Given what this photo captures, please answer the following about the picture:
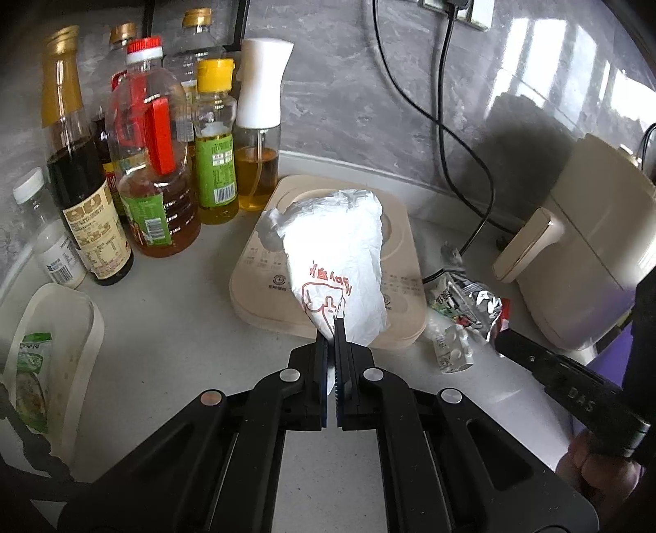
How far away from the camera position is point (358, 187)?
0.327 meters

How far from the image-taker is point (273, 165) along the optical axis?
28.6 centimetres

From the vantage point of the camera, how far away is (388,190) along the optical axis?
33.8 centimetres

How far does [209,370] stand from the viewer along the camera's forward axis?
0.165 m

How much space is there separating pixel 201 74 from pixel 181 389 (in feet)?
0.865

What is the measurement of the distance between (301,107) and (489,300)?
0.305 meters

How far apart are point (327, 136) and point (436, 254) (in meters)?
0.212

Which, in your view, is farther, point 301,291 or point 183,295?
point 183,295

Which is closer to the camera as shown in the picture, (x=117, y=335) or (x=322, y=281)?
(x=322, y=281)

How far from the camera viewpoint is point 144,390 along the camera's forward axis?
13.8 cm

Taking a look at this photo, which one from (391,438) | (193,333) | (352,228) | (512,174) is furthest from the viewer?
(512,174)

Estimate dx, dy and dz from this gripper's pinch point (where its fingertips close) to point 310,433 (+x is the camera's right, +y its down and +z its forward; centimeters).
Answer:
(-1.2, 8.5, 1.7)

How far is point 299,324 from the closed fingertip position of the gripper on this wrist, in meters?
0.054

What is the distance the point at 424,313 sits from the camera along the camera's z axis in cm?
20.4

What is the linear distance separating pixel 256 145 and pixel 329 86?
11.9 cm

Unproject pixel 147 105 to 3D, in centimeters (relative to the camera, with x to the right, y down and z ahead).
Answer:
(-13.8, -12.1, 12.7)

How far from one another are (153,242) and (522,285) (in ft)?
1.501

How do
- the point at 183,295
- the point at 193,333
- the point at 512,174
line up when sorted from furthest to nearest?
the point at 512,174, the point at 183,295, the point at 193,333

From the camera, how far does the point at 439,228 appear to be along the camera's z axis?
35.5 centimetres

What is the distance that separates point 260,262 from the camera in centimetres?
21.3

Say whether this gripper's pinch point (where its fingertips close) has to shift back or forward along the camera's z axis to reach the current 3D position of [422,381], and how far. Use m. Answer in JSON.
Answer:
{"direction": "forward", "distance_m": 0.058}

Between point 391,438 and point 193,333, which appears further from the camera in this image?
point 193,333

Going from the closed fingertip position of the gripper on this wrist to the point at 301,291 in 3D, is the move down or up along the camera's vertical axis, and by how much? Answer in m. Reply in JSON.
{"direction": "up", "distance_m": 0.023}

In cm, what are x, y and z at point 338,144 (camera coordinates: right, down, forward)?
(1.4, -15.9, 31.3)

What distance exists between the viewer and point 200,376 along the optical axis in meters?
0.160

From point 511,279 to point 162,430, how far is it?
34.9 centimetres

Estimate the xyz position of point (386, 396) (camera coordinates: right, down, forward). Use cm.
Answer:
(1.7, 3.9, 6.5)
